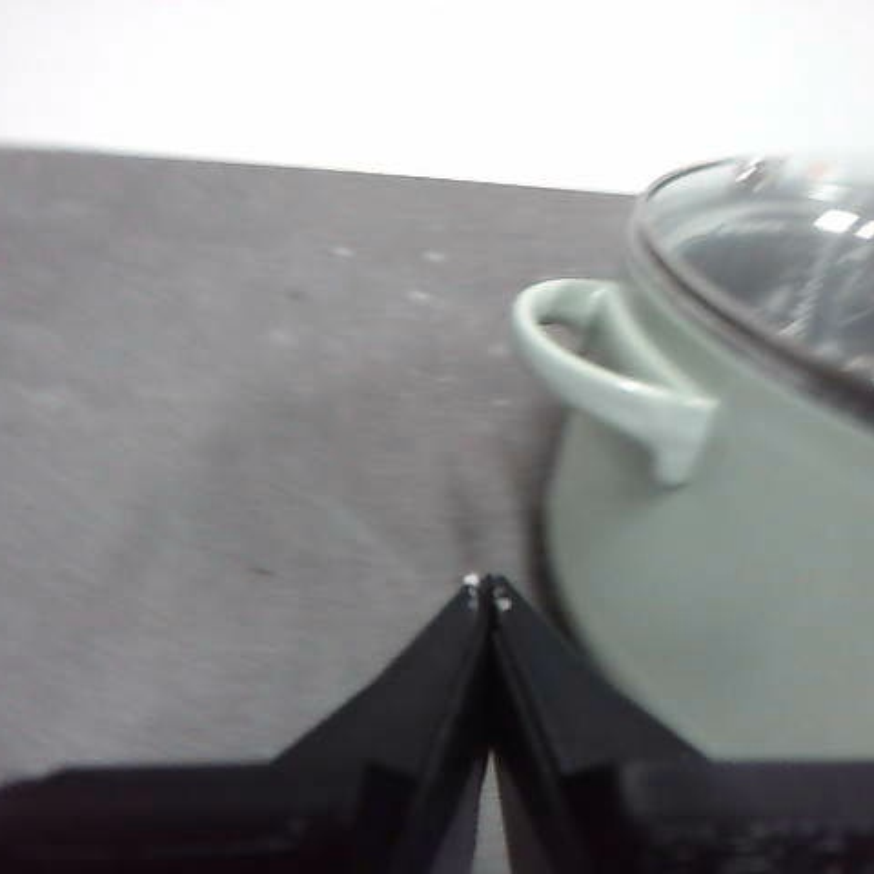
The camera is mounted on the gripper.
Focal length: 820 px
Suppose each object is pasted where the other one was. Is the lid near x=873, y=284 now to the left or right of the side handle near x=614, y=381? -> left
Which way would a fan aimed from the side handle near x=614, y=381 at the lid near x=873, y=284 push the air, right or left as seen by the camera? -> right
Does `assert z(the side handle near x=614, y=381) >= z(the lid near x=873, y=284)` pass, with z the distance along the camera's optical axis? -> no
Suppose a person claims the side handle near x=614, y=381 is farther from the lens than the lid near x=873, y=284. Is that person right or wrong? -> wrong
